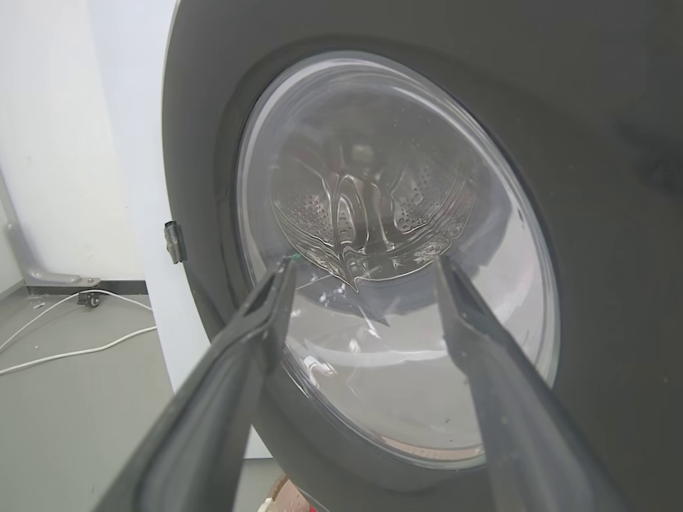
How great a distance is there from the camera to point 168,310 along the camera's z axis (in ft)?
1.63

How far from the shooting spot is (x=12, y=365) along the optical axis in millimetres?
909

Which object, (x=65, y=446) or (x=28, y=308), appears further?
(x=28, y=308)

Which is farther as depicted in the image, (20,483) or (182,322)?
(20,483)

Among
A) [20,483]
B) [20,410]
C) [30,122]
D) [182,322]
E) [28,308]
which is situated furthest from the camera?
[28,308]

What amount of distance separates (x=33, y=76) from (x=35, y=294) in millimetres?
684

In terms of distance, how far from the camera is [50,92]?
0.90 meters

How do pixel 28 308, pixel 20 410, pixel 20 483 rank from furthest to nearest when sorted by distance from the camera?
pixel 28 308, pixel 20 410, pixel 20 483

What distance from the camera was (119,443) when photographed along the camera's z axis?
70.5 cm

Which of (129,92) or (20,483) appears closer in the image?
(129,92)

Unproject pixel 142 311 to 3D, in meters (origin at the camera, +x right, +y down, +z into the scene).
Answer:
(-0.600, 0.169, 1.103)

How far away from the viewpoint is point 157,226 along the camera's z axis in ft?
1.44

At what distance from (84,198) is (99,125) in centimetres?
23.0

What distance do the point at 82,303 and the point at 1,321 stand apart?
21.1 centimetres

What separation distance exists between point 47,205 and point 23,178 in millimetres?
91

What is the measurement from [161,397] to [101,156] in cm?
66.1

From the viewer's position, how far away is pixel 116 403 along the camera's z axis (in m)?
0.80

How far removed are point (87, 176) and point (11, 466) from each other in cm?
70.7

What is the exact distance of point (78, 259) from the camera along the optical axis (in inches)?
44.60

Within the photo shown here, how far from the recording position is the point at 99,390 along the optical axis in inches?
32.73

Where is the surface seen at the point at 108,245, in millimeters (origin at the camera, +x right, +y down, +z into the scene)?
(-709, -32, 1110)

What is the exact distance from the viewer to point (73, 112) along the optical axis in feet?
3.02

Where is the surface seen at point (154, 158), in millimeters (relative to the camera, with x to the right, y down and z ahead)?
(-207, -108, 400)
